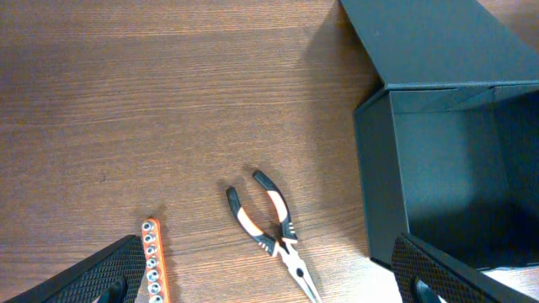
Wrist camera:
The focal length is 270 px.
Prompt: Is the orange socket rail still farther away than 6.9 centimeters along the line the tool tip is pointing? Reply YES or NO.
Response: YES

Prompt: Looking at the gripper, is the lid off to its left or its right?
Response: Right for the lid.

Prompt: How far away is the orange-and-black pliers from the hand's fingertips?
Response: 21.8 centimeters away.

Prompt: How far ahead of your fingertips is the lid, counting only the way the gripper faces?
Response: Roughly 26.6 centimeters.

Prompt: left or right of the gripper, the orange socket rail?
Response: My answer: left.

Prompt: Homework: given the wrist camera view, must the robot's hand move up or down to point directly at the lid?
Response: That's a move up.

